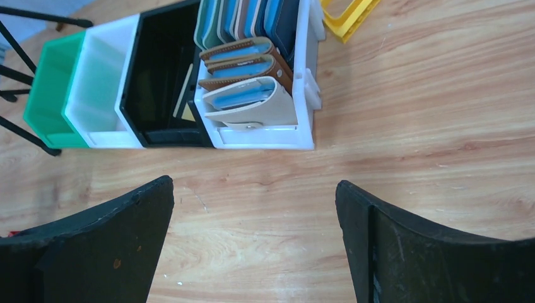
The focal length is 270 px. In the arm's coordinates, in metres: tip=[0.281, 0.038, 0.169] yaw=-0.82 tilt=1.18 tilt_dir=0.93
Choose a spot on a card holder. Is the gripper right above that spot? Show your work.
Card holder: pixel (250, 64)
Going straight down, the gripper lands at: (321, 202)
Offset right in the image: about -0.032 m
Offset up in the image: about 0.115 m
Image right, in the arm's axes = (cos(yaw), sin(yaw)) = (cos(-0.82), sin(-0.82)) = (0.682, -0.731)
Image up, in the arm's axes = (-sin(yaw), cos(yaw)) = (0.731, 0.682)
Move = offset right * image right + offset up * image up = -0.032 * (0.682, -0.731) + 0.115 * (0.731, 0.682) = (0.062, 0.102) m
Target = tip + move = (0.281, 0.038) + (0.062, 0.102) = (0.343, 0.140) m
Length of the move = sqrt(0.062^2 + 0.102^2) = 0.119 m
Lined up (within 0.02 m)? 0.119 >= 0.02, so no
